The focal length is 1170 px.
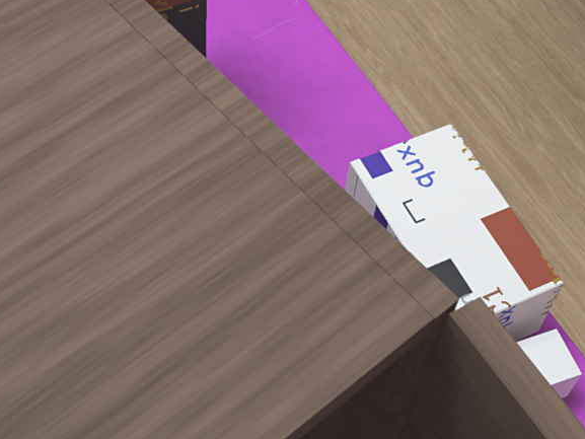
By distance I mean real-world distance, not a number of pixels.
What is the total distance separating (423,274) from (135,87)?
13.6 cm

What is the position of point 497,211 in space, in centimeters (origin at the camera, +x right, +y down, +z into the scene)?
(12.3, -0.5, 70.2)

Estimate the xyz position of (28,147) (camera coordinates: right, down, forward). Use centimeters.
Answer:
(-9.9, -2.7, 44.1)

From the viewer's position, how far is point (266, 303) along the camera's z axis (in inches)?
16.20

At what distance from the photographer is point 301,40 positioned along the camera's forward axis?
0.847 m

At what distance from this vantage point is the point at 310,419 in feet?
1.281

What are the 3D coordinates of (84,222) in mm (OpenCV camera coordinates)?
(-76, 1, 424)

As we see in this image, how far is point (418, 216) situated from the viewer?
69.6 centimetres

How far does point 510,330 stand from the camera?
2.299 feet

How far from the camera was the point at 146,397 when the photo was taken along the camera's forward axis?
0.389 meters

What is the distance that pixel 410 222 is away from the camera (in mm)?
693

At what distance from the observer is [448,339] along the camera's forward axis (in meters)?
0.425

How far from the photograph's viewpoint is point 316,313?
41.1 cm
